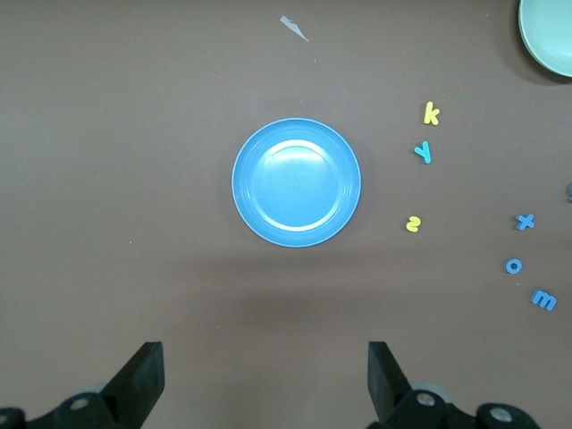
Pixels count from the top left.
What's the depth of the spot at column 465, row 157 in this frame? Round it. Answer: 55 centimetres
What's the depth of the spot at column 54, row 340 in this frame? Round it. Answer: 59 centimetres
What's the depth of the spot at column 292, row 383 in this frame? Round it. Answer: 59 centimetres
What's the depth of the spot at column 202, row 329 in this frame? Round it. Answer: 58 centimetres
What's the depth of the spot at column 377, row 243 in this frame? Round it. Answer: 57 centimetres
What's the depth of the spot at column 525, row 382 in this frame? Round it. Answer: 59 centimetres
